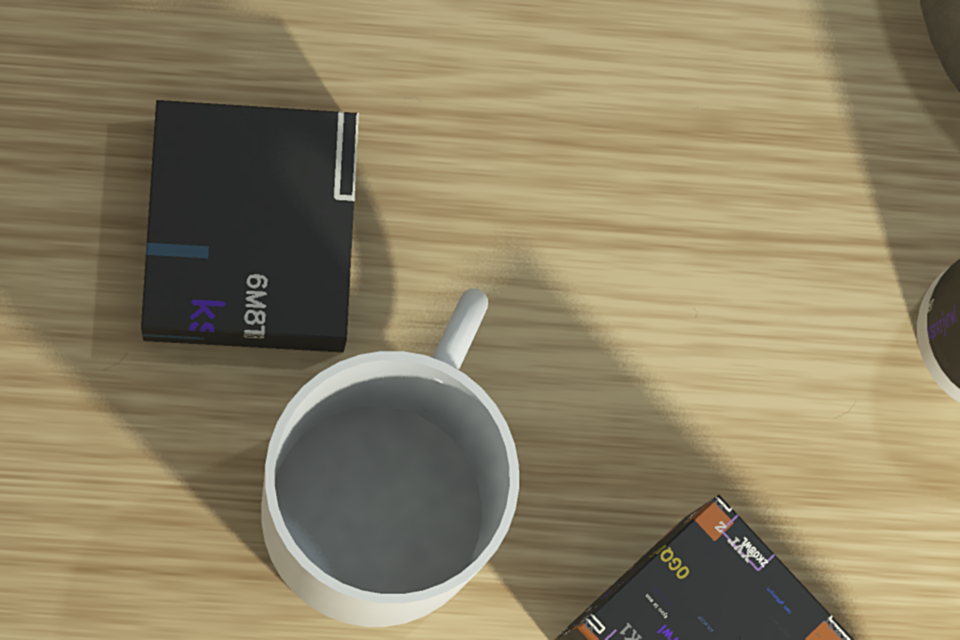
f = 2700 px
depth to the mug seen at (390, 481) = 98.3 centimeters
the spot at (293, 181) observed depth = 97.5 centimeters
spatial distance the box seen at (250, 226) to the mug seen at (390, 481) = 10.6 centimeters
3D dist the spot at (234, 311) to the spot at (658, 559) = 17.8 centimeters
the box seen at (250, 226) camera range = 97.0 centimeters
